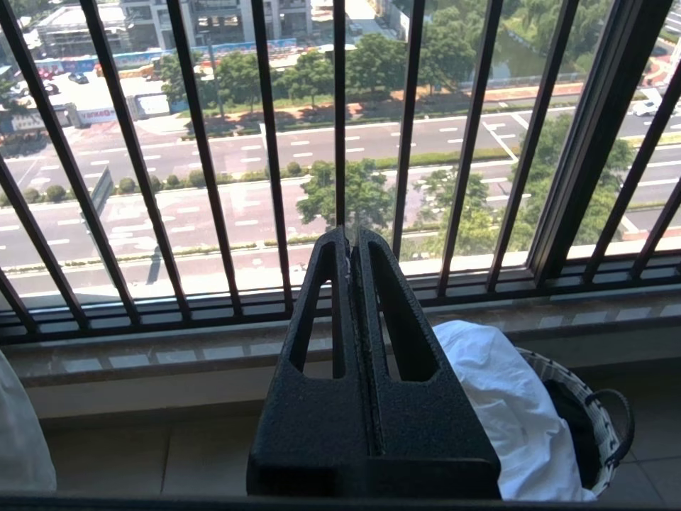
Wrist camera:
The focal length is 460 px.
What's the depth of the garment at (x=507, y=405) in this frame?
[A] 180 centimeters
[B] 84 centimeters
=> B
How far is the spot at (x=430, y=276) from me, looking through this camera?
[A] 500 centimeters
[B] 117 centimeters
[C] 242 centimeters
[D] 1034 centimeters
=> B
Depth of the basket at (x=598, y=419) from the viewer?
[A] 90 centimeters
[B] 49 centimeters
[C] 164 centimeters
[D] 300 centimeters
=> A
What distance is the spot at (x=301, y=85) from the camera at?
[A] 215 centimeters
[B] 130 centimeters
[C] 79 centimeters
=> C
